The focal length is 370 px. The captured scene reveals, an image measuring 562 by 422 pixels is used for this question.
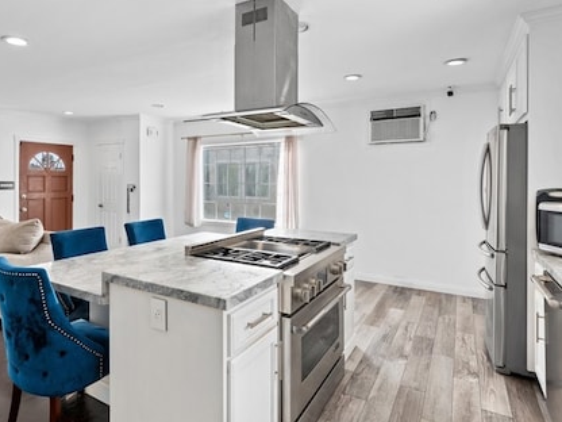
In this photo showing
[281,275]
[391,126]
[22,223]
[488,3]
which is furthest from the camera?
[391,126]

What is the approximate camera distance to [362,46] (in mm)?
2914

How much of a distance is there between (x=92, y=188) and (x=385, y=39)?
574cm

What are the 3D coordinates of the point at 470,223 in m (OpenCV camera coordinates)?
(2.11, 0.13, 4.36)

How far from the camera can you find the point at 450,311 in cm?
392

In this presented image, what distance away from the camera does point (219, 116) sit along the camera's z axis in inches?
81.7

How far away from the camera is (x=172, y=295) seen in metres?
1.43

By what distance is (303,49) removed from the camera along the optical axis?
2.94 meters

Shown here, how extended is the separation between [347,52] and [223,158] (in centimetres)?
340

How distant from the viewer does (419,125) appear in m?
4.46

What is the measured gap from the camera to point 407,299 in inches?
168

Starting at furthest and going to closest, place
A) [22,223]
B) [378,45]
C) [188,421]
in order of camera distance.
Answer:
1. [22,223]
2. [378,45]
3. [188,421]

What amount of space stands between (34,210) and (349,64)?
546 cm

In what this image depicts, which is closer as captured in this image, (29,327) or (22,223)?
(29,327)

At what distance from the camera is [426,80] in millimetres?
3954

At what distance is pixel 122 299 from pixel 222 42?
2.07m

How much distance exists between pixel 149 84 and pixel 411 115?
310 centimetres

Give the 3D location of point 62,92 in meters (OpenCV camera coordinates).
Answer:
(-2.69, -1.46, 4.17)

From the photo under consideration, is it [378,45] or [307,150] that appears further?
[307,150]

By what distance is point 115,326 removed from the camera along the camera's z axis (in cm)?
160

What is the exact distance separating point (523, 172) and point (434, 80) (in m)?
1.80

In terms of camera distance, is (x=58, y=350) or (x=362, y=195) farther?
(x=362, y=195)

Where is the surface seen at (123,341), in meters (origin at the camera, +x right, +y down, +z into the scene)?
(-0.70, 0.57, 1.58)
